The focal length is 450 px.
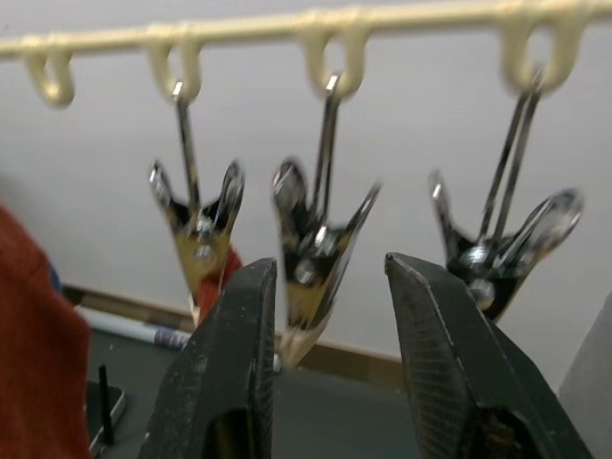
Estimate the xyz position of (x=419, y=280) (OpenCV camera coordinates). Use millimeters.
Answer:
(22, 10, 87)

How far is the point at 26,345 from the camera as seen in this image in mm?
199

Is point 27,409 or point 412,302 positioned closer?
point 412,302

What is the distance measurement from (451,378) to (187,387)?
0.039 m

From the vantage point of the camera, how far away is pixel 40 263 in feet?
0.713

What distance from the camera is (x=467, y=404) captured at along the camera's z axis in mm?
63

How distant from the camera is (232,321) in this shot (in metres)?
0.075

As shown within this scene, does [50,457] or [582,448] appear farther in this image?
[50,457]

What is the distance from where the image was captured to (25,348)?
0.198 m

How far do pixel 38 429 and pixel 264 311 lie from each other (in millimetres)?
179

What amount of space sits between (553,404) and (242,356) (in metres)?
0.045

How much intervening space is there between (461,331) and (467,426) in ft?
0.047

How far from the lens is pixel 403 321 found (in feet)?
0.316

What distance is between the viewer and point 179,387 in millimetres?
65

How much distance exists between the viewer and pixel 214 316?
7.7 centimetres

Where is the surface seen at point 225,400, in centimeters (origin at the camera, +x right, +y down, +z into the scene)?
(-1.1, 2.3, 6.2)

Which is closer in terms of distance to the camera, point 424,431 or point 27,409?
point 424,431
